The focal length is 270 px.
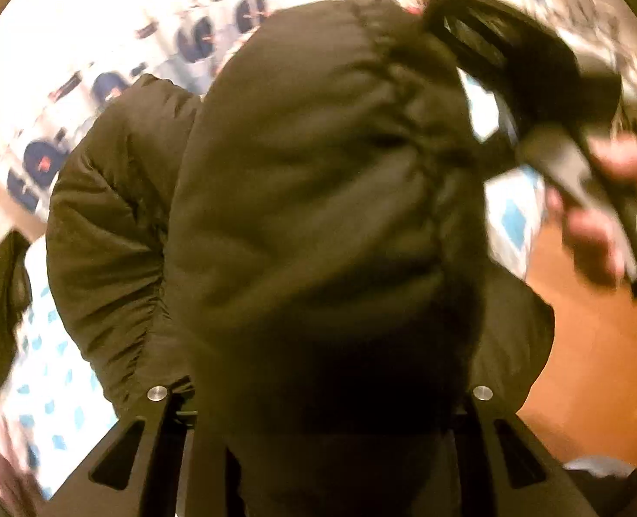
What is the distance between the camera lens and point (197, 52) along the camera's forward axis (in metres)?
0.85

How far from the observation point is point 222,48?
37.92 inches

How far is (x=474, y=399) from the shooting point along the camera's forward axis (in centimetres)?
6.8

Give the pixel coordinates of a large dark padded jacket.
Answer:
(320, 199)

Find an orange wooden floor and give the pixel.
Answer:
[588, 342]

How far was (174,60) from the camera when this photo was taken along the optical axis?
2.588 ft

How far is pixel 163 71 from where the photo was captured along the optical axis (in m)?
0.79
